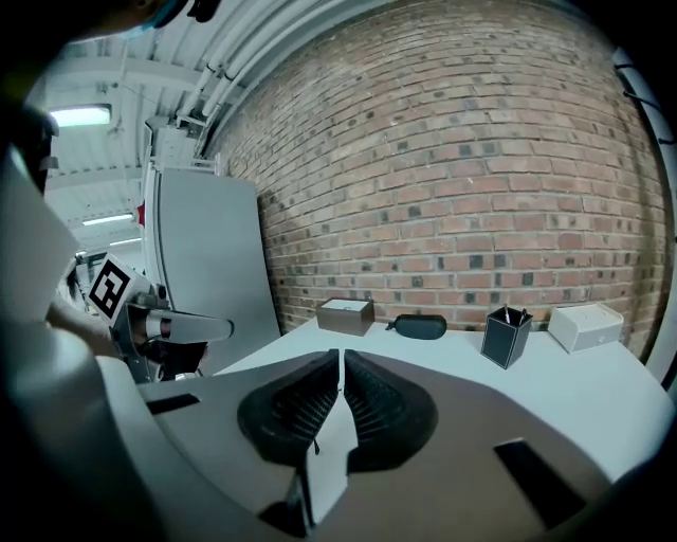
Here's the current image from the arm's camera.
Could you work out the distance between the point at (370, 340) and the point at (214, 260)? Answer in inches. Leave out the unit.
29
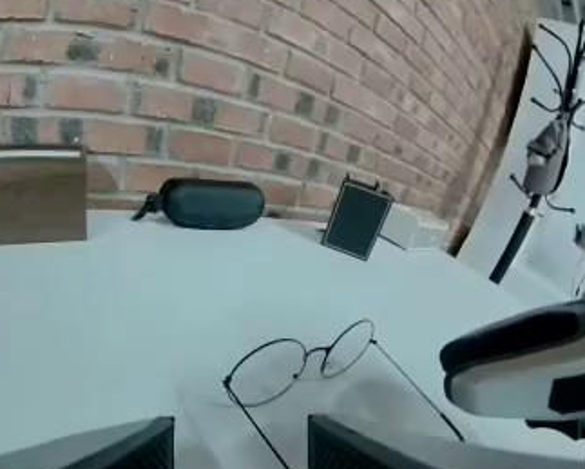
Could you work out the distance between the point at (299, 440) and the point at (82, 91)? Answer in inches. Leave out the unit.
18
